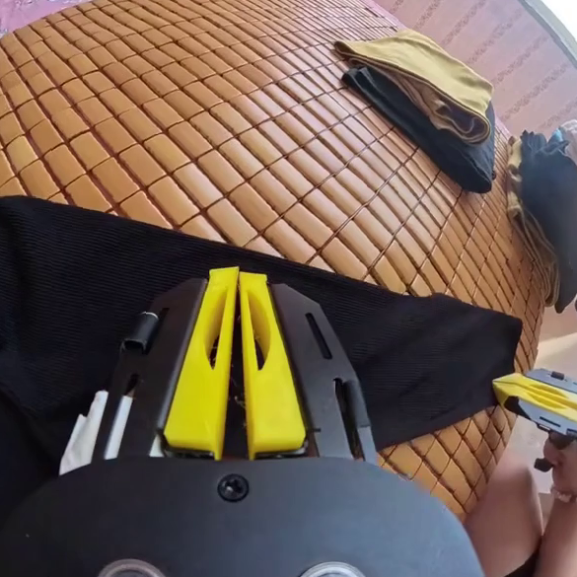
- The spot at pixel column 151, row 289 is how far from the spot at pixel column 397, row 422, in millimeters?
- 198 mm
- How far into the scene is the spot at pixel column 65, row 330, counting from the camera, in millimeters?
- 122 mm
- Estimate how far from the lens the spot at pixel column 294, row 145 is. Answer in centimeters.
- 22.6 cm
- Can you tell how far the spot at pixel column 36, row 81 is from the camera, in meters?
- 0.141 m
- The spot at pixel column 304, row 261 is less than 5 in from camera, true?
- No
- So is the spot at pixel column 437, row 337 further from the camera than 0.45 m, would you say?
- No
